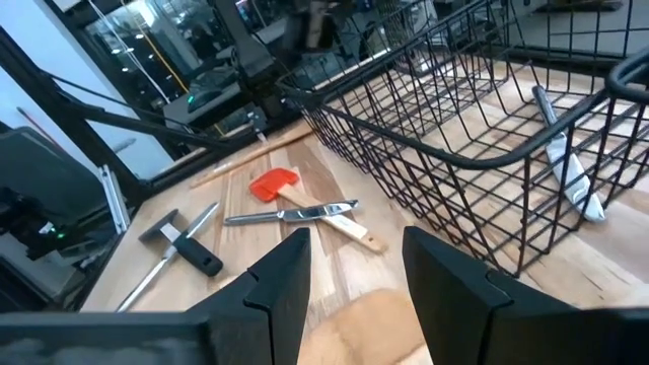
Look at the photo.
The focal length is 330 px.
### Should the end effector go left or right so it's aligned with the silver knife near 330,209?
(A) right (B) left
(B)

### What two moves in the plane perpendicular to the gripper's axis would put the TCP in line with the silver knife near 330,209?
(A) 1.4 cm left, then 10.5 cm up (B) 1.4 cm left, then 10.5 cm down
(B)

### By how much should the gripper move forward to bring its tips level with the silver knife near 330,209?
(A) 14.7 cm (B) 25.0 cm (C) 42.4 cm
(B)

